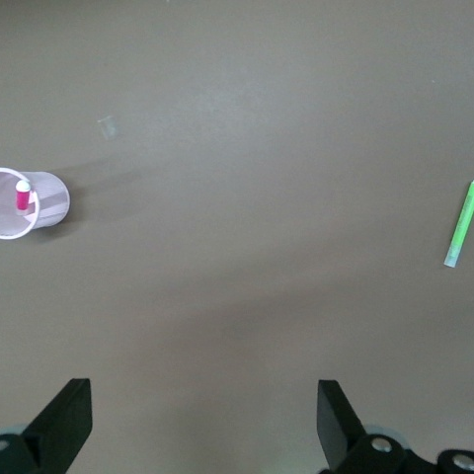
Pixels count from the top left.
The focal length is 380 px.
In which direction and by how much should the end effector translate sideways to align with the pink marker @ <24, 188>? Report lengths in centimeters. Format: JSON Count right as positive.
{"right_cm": -23.9}
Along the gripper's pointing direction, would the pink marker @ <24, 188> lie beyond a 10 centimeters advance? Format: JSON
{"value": true}
